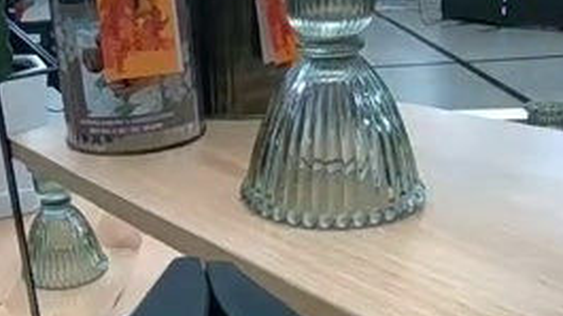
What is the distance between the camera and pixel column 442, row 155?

32.9 centimetres

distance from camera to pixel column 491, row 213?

26.4 centimetres

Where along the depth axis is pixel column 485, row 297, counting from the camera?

20.6 centimetres

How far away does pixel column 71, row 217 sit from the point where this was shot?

53.1 centimetres

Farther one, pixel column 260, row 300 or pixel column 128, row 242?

Pixel column 128, row 242

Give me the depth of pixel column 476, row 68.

448.8 centimetres

